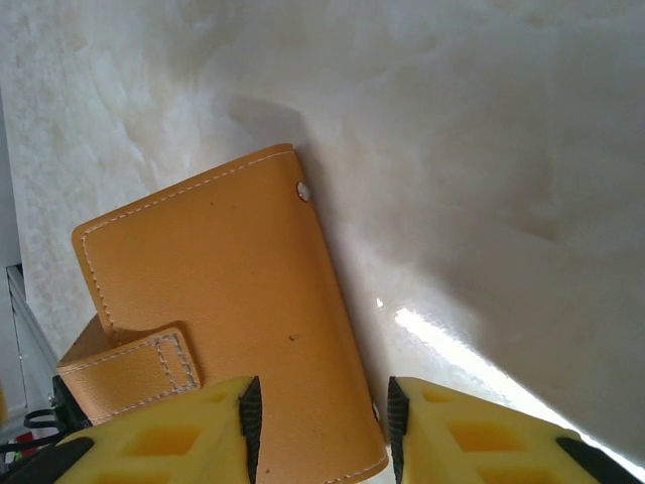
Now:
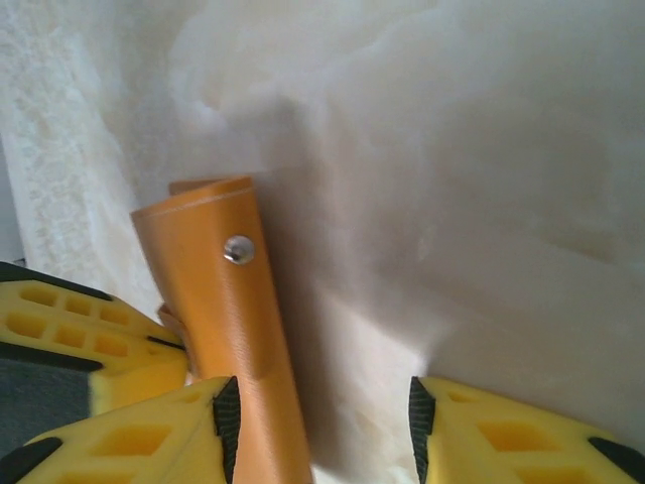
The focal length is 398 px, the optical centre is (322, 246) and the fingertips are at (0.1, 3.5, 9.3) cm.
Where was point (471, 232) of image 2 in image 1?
[457, 221]
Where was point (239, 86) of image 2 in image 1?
[264, 103]
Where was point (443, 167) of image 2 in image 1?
[436, 172]
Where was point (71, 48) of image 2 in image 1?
[97, 65]
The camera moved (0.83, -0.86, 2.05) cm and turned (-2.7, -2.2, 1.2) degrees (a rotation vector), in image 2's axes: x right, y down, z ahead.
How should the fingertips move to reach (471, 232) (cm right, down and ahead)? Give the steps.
In image 1: (457, 221)
Lens distortion: small
Without the rotation = (457, 221) rotated by (2.7, 2.2, -1.2) degrees = (474, 199)
Disparity in y = 199 − 232 = -33 px
Pixels from centre = 199 − 246 = -47 px
Depth = (focal length × move down − pixels from centre × move ahead) ÷ disparity = (398 × (-0.86) − (-47) × 2.05) ÷ (-33) = (-342.28 − (-96.35)) ÷ (-33) = -245.93 ÷ (-33) = 7.5 cm
Right of the camera = (x − centre x) × depth ÷ focal length = (471 − 322) × 7.5 ÷ 398 = 2.8 cm
Down from the camera = (y − centre y) × depth ÷ focal length = (232 − 246) × 7.5 ÷ 398 = -0.3 cm
From the fingertips = (right, down, depth) − fingertips = (2.8, -0.3, 7.5) − (0.1, 3.5, 9.3) = (2.7, -3.8, -1.8) cm
Between the fingers? no
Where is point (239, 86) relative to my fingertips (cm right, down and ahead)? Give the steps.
In image 1: (264, 103)
Lens distortion: small
Without the rotation = (264, 103) rotated by (2.7, 2.2, -1.2) degrees = (275, 83)
Disparity in x = 275 − 239 = 36 px
Pixels from centre = 275 − 322 = -47 px
Depth = (focal length × move right − pixels from centre × move ahead) ÷ disparity = (398 × 0.83 − (-47) × 2.05) ÷ 36 = (330.34 − (-96.35)) ÷ 36 = 426.69 ÷ 36 = 11.9 cm
Right of the camera = (x − centre x) × depth ÷ focal length = (239 − 322) × 11.9 ÷ 398 = -2.5 cm
Down from the camera = (y − centre y) × depth ÷ focal length = (86 − 246) × 11.9 ÷ 398 = -4.8 cm
From the fingertips = (right, down, depth) − fingertips = (-2.5, -4.8, 11.9) − (0.1, 3.5, 9.3) = (-2.6, -8.3, 2.6) cm
Between the fingers? no
